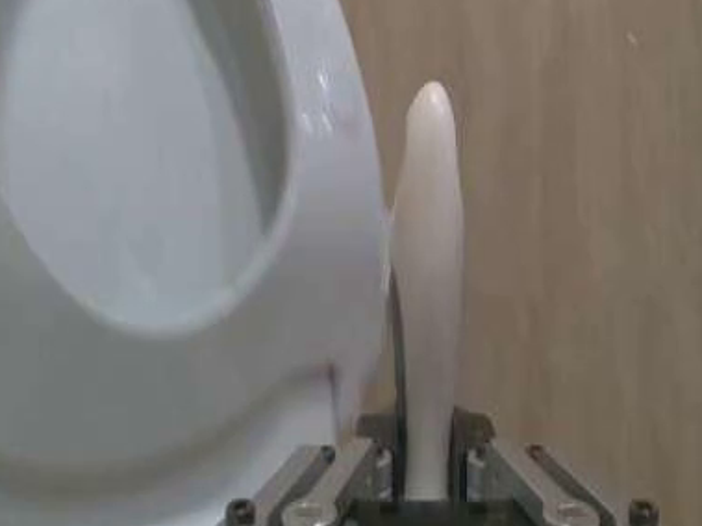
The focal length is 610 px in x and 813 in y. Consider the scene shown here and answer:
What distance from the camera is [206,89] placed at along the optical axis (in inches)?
19.35

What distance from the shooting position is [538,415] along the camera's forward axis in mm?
729

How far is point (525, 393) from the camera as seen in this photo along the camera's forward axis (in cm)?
74.2

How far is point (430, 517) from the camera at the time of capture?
139 mm

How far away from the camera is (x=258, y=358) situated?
433 millimetres

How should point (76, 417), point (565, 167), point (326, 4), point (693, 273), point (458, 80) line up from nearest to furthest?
point (76, 417), point (326, 4), point (693, 273), point (565, 167), point (458, 80)

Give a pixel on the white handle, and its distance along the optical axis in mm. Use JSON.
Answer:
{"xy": [432, 273], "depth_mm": 176}

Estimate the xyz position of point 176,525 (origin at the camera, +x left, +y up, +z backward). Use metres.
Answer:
(0.118, -0.134, -0.422)

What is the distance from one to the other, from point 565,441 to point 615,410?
0.072 meters

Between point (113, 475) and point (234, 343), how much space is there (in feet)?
0.307

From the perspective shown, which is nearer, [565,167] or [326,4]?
[326,4]

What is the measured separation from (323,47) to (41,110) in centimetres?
20.3

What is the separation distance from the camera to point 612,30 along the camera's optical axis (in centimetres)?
65.9

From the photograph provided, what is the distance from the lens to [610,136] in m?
0.660

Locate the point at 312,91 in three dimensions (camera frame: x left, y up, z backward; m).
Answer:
(0.030, 0.099, -0.462)

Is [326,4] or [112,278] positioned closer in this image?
[112,278]

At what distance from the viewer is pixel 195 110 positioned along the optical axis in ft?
1.594

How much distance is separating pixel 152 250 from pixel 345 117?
16.3 centimetres
